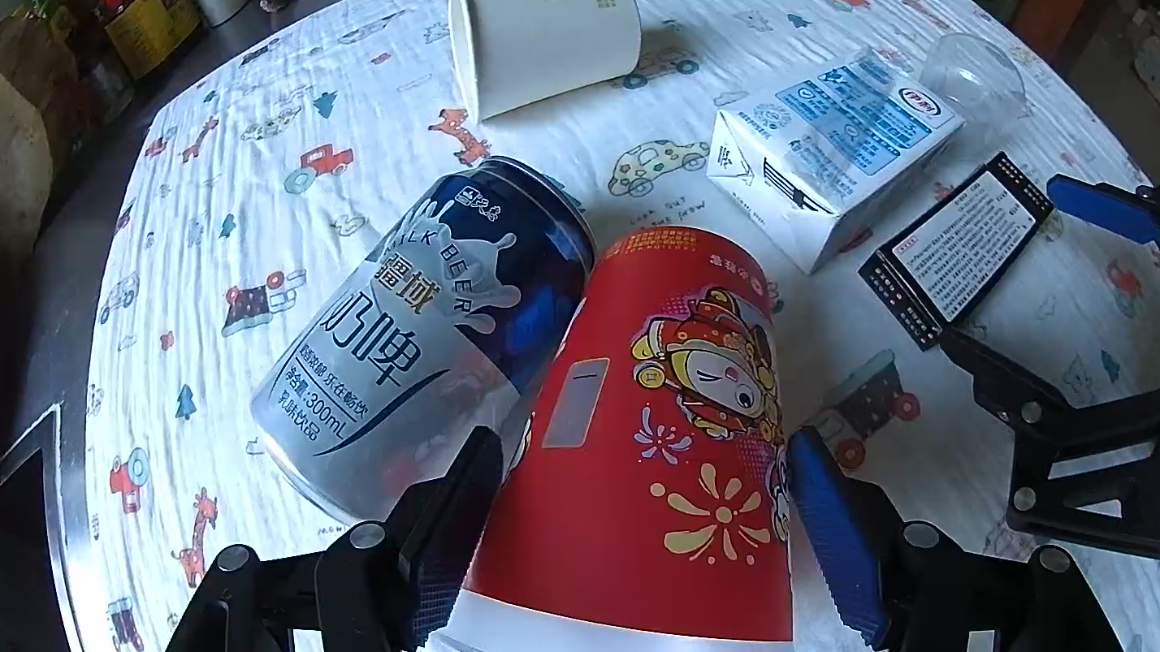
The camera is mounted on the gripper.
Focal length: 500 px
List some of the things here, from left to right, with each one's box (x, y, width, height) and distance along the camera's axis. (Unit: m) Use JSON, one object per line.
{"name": "blue silver beverage can", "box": [251, 157, 344, 366], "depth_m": 0.119}
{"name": "white blue milk carton", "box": [708, 50, 254, 223], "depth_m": 0.167}
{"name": "clear plastic cup", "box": [920, 33, 107, 110], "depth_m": 0.192}

